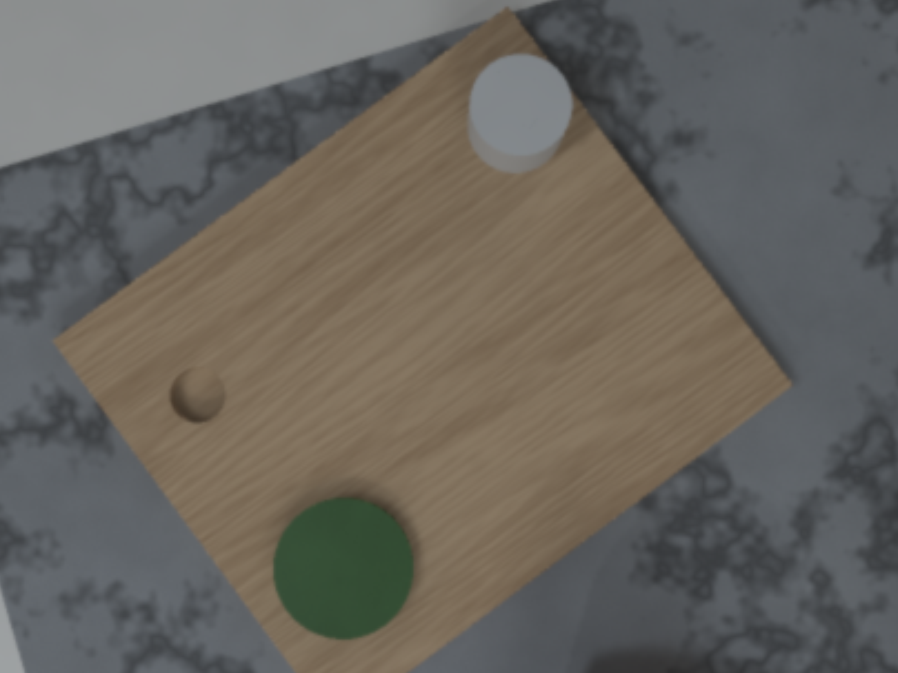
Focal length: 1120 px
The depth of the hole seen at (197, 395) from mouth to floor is 0.7 centimetres.
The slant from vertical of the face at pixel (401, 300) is 90°.
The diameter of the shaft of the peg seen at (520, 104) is 3.5 centimetres.
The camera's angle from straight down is 5°.
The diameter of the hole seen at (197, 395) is 2.0 centimetres.
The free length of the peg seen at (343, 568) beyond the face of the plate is 0.6 centimetres.
